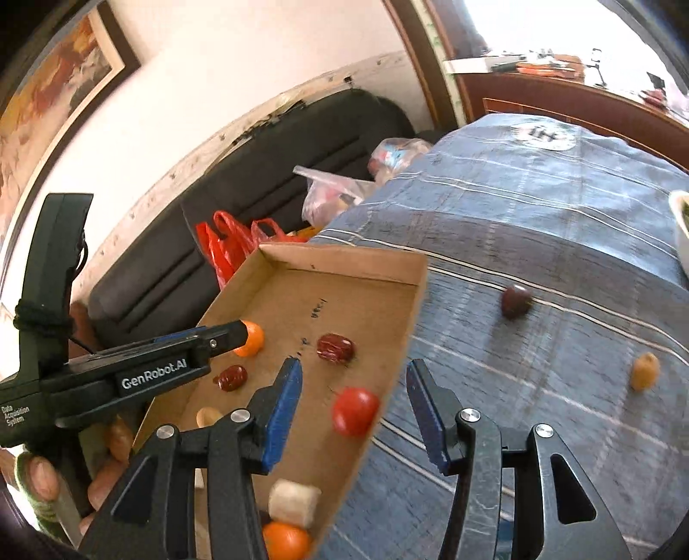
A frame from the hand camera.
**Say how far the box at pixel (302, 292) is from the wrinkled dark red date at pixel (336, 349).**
The real-world distance between the box at pixel (302, 292) and the wrinkled dark red date at pixel (336, 349) is approximately 9.3cm.

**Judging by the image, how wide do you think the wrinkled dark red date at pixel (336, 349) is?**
The real width of the wrinkled dark red date at pixel (336, 349) is roughly 2.2cm.

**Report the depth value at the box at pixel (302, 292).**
From the look of it, the box at pixel (302, 292) is 27.3cm from the camera.

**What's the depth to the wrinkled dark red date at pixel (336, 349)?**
The range from the camera to the wrinkled dark red date at pixel (336, 349) is 20.0cm.

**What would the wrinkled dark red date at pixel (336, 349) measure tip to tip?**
The longest measurement of the wrinkled dark red date at pixel (336, 349) is around 3.1cm.

